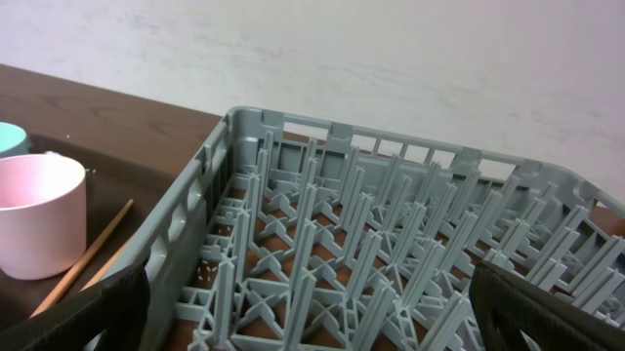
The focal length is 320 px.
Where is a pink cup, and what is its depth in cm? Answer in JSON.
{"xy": [34, 214], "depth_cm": 22.3}
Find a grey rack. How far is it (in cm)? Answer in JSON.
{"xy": [371, 254], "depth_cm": 26.3}
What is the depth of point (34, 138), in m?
0.434
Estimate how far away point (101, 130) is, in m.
0.498
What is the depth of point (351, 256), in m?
0.330
